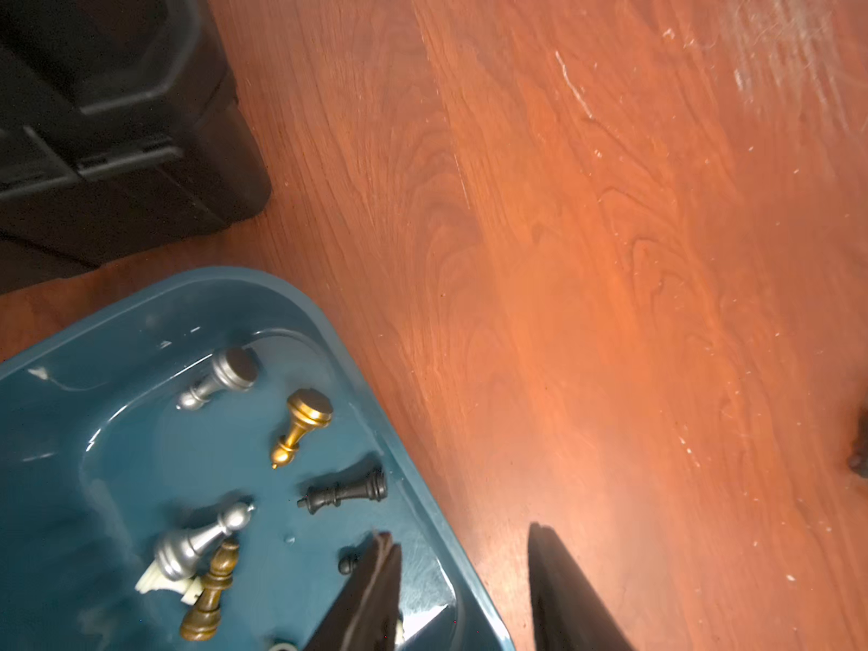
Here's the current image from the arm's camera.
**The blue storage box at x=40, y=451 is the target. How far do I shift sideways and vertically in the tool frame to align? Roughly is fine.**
left 0.20 m / down 0.04 m

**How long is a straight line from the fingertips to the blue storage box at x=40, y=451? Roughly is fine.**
0.21 m

